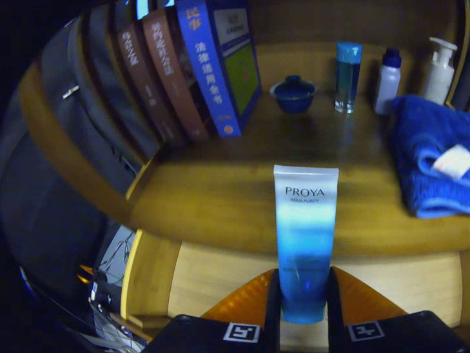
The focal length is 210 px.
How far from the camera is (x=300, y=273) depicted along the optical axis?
0.104m

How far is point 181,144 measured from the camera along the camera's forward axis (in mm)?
348

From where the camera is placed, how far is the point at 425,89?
0.207 m

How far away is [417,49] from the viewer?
201 millimetres

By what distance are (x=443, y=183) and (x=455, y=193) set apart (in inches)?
0.77

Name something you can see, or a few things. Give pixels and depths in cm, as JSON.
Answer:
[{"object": "blue-and-white tube", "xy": [305, 227], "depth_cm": 10.1}, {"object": "desk", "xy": [209, 195], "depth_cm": 26.0}, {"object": "open drawer", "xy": [209, 278], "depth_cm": 29.8}]

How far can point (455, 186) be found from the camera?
0.113 meters

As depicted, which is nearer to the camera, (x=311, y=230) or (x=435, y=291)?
(x=311, y=230)

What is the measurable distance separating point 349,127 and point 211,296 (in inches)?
14.35

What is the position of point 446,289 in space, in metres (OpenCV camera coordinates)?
(0.285, 0.197, 0.141)

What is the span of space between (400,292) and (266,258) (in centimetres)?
21.0

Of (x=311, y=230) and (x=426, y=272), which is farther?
(x=426, y=272)

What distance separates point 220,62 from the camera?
0.230m

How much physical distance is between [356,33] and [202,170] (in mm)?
363

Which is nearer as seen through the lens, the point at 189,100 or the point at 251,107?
the point at 189,100

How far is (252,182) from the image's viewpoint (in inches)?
10.02

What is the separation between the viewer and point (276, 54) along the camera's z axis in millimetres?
333

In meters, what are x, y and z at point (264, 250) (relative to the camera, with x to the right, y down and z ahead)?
(0.025, 0.081, 0.191)
